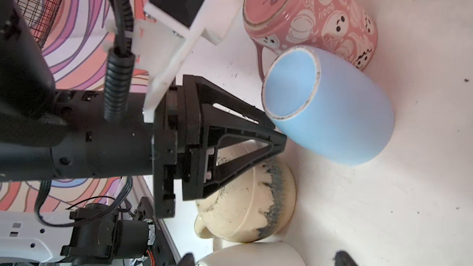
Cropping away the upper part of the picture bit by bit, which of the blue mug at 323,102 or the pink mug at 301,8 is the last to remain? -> The blue mug.
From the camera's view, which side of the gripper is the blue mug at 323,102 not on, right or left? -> Left.
